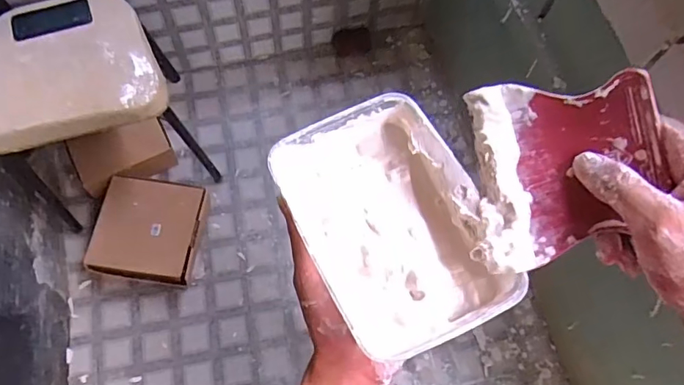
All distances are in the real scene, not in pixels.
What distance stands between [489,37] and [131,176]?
3.225 ft

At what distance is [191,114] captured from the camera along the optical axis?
1550 millimetres

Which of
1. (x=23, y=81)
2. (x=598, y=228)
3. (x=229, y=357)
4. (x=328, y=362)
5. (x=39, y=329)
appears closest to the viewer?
(x=598, y=228)

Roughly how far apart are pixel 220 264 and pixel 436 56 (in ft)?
2.924

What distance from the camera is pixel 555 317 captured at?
1.313 metres

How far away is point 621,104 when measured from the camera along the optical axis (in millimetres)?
299

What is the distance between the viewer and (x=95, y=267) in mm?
1287

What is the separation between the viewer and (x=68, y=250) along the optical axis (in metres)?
1.372

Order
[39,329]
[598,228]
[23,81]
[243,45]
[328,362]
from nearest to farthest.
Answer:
[598,228], [328,362], [23,81], [39,329], [243,45]

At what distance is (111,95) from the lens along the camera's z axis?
1033 millimetres

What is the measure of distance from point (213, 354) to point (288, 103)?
749 mm

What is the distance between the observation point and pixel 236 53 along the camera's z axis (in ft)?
5.078

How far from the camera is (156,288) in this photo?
1360mm

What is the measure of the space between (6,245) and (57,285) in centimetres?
22.0

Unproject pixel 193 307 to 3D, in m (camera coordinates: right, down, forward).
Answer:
(-0.388, 0.300, 1.357)

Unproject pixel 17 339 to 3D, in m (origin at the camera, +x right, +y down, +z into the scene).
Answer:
(-0.686, 0.309, 1.097)

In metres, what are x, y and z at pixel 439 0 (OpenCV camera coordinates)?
(0.279, -0.550, 1.489)

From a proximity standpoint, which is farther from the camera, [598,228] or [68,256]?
[68,256]

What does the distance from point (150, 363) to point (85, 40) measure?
781mm

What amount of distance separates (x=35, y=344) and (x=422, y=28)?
132.7cm

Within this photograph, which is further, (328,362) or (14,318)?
(14,318)

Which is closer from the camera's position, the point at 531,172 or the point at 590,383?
the point at 531,172

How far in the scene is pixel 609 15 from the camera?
2.890 feet
